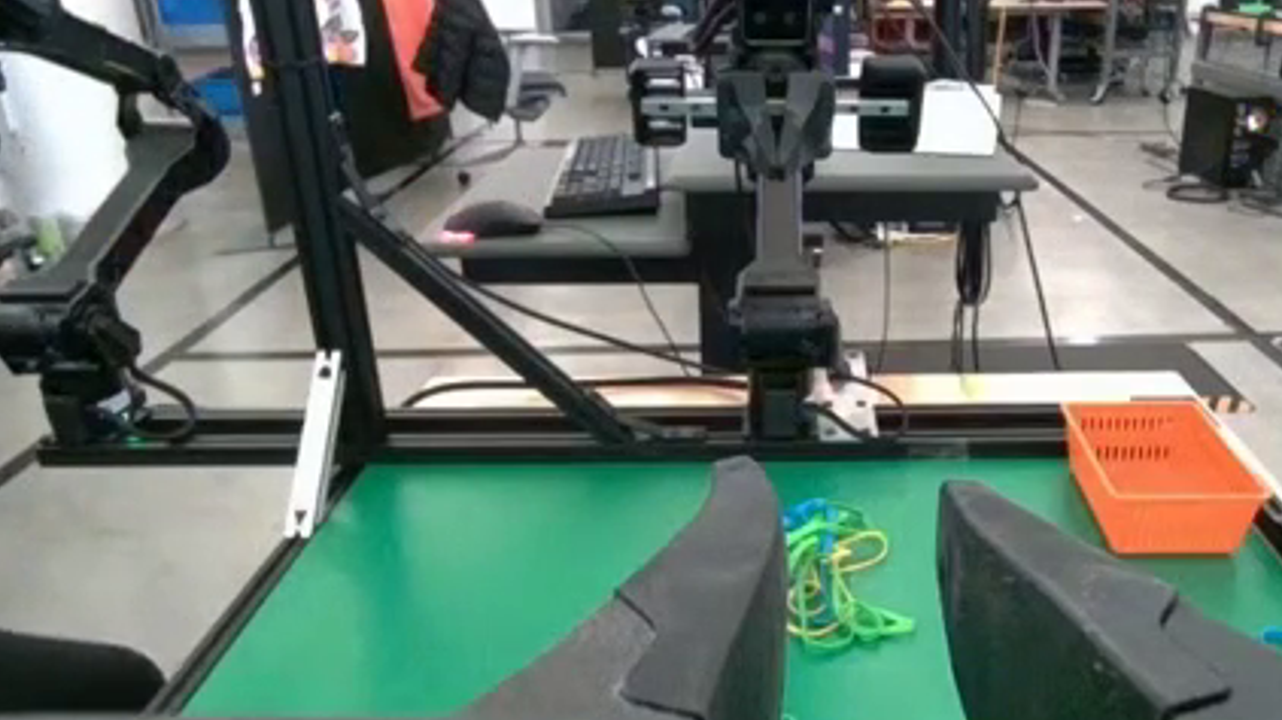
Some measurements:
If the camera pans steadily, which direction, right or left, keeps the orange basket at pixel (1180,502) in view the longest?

right

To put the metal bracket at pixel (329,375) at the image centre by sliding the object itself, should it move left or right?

right

